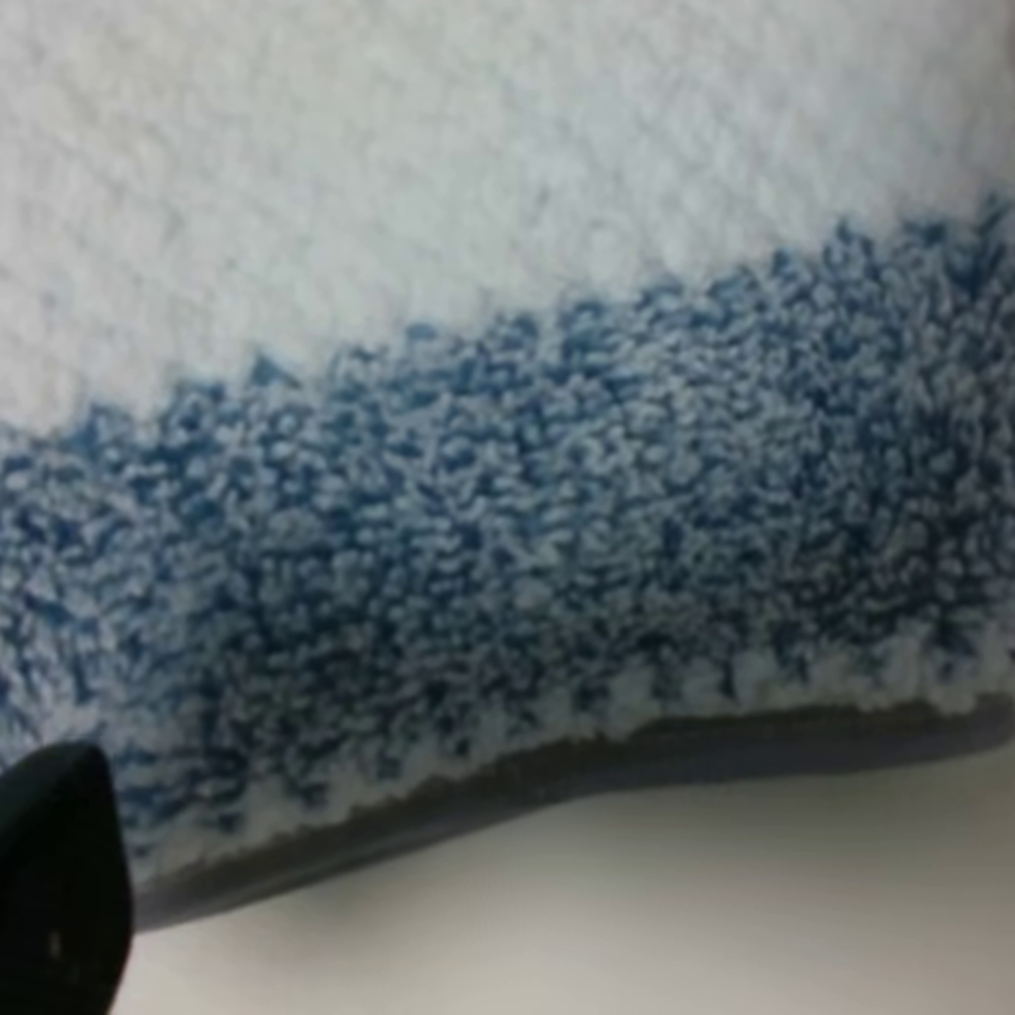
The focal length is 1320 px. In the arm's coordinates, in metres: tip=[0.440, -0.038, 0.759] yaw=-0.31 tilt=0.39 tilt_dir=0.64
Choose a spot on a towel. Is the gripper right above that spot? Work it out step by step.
Towel: pixel (467, 393)
Spot straight below the gripper: (577, 734)
Gap right in the image ≈ -0.013 m
Gap up in the image ≈ 0.040 m
Image right, in the arm's axes = (cos(yaw), sin(yaw)) = (cos(-0.31), sin(-0.31)) = (0.952, -0.305)
Image up, in the arm's axes = (-sin(yaw), cos(yaw)) = (0.305, 0.952)
Move = gap right · image right + gap up · image up = -0.013 · (0.952, -0.305) + 0.040 · (0.305, 0.952) = (0.000, 0.042) m
Target = tip + move = (0.440, -0.038) + (0.000, 0.042) = (0.440, 0.004) m
Distance to move = √(0.000² + 0.042²) = 0.042 m
Lined up (within 0.02 m)? 0.042 ≥ 0.02, so no
